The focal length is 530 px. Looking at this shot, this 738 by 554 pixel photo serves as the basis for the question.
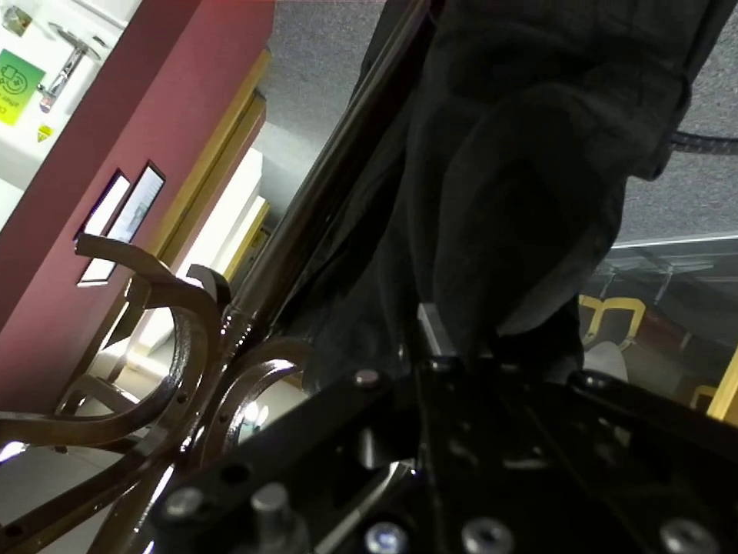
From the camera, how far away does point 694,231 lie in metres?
2.983

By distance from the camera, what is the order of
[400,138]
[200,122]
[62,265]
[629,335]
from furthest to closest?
[629,335], [200,122], [62,265], [400,138]

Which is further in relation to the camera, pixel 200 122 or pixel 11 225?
pixel 200 122

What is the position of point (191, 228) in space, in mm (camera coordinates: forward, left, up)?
(3747, 1290, 347)

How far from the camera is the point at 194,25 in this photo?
6.368ft

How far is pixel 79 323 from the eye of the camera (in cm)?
256.9

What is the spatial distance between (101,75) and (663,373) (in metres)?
3.355

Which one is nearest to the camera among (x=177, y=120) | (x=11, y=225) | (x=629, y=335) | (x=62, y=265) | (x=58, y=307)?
(x=11, y=225)

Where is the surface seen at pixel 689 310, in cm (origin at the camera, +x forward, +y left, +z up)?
(346.1, -203.5, -21.4)

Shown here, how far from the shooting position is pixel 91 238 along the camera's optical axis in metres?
0.398

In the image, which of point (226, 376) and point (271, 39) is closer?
point (226, 376)

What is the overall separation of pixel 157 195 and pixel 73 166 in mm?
907

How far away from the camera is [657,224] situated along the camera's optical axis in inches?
122.60

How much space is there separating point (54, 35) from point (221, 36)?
720mm

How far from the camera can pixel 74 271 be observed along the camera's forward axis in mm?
2143

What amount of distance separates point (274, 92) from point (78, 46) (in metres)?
2.145

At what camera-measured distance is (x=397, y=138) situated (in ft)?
1.454

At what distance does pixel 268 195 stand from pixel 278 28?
4114 millimetres

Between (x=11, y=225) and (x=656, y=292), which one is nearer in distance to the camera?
(x=11, y=225)

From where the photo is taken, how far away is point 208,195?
12.617 ft

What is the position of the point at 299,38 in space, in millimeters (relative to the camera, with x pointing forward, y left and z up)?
(3187, 426, 1455)

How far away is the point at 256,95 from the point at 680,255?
3368 mm

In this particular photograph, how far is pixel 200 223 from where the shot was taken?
12.830 ft
